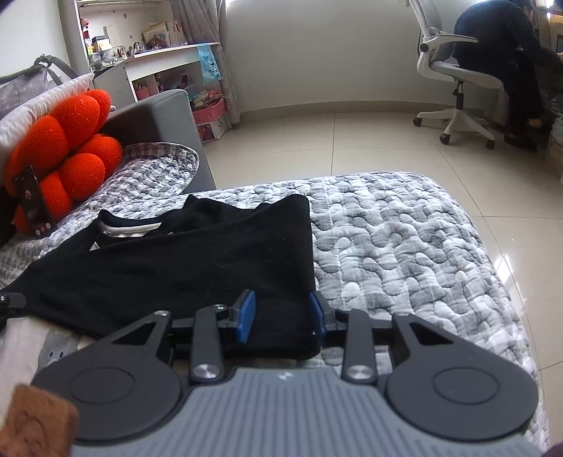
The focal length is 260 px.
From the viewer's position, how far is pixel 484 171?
3.199 feet

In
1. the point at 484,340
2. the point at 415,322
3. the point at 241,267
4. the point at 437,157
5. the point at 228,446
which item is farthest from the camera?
the point at 437,157

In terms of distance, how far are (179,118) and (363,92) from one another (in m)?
1.59

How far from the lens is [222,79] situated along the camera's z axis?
169.8 centimetres

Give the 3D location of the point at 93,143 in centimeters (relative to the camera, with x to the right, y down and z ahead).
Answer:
(-47.9, -22.6, 50.3)

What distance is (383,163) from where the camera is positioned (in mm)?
1149

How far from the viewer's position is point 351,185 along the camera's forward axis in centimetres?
29.5

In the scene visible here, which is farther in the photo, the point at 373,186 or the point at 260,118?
the point at 260,118

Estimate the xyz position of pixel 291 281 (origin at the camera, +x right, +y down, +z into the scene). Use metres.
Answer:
(0.006, 0.034, 0.183)

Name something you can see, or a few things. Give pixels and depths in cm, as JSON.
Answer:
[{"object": "white office chair", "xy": [454, 70], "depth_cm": 99.1}]

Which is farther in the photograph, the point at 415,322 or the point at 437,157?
the point at 437,157

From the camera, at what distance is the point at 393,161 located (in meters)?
1.15

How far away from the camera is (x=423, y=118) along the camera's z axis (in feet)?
4.86

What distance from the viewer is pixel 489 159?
1057 mm

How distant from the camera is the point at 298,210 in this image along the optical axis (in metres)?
0.22

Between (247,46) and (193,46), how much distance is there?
21.31 inches

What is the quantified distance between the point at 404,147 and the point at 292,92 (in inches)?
40.57

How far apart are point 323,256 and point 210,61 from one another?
1.75 metres
